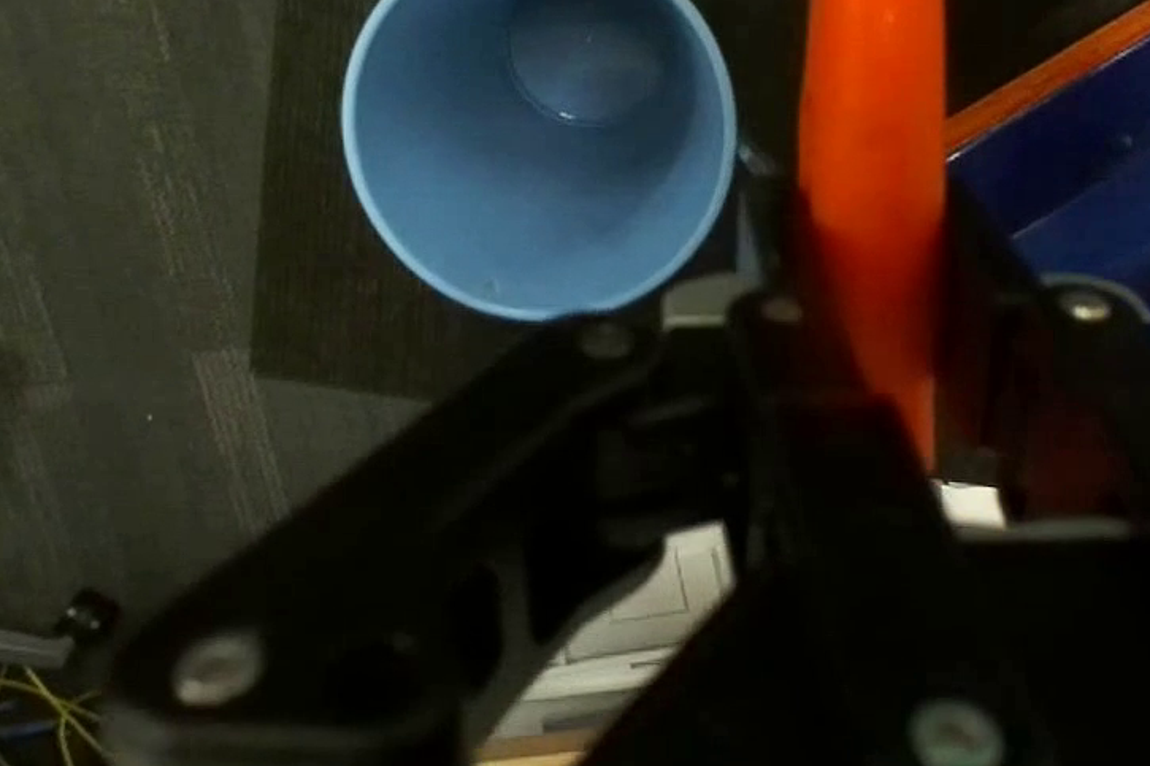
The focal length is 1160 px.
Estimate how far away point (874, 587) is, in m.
0.08
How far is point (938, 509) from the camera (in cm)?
8.8
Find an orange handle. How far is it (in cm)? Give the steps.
Position in the image: (873, 99)
Endpoints: (800, 183), (944, 183)
Apparent size = 944 - 800 = 144 px
Physical size ≈ 1.9 cm
Depth = focal length × physical size / apparent size = 1160 × 1.9 / 144 = 15.3 cm
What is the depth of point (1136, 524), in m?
0.09
